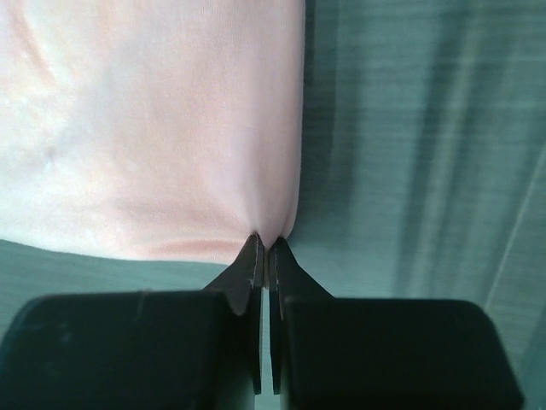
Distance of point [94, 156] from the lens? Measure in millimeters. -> about 159 millimeters
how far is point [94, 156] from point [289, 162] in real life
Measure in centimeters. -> about 9.6 centimeters
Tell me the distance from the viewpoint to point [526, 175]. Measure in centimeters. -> about 11.9 centimeters
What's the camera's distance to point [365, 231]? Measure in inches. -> about 5.8 inches
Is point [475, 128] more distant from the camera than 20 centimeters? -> no
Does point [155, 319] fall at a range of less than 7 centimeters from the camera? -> yes
